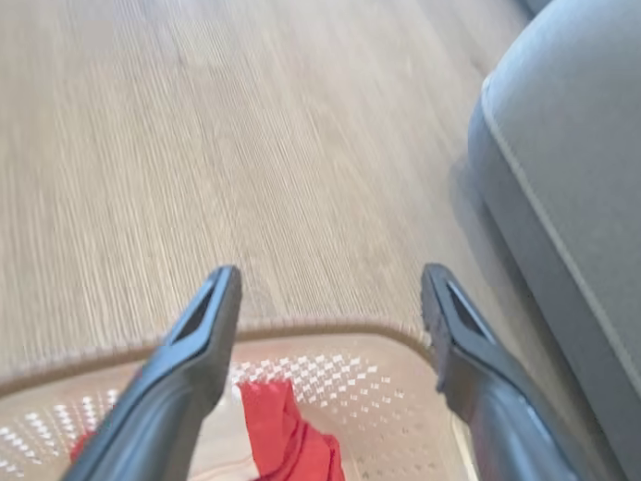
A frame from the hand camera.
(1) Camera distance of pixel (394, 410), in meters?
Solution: 0.313
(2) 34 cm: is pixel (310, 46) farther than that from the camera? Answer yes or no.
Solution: yes
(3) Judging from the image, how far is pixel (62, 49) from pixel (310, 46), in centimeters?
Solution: 29.1
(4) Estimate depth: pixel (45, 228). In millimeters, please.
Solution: 385
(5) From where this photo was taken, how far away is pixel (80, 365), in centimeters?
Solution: 21.6
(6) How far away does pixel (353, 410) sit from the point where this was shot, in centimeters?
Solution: 34.2
